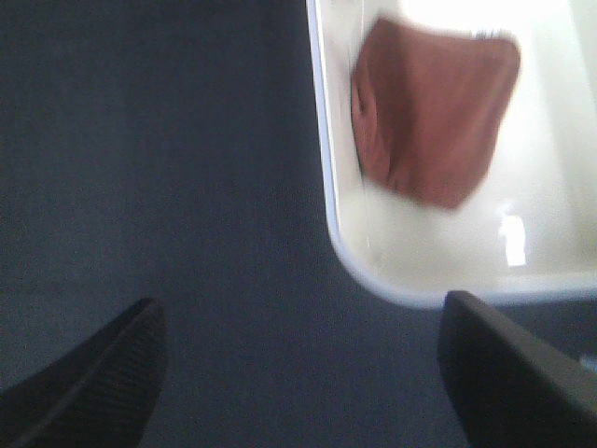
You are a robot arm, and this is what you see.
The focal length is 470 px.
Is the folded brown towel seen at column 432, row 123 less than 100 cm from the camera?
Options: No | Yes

Yes

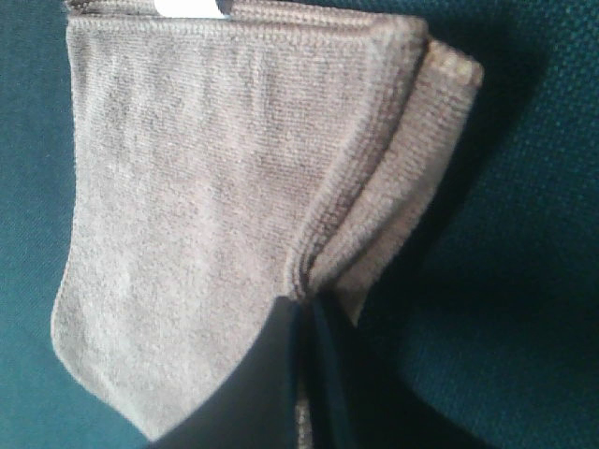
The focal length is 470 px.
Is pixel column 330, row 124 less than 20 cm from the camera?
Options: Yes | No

Yes

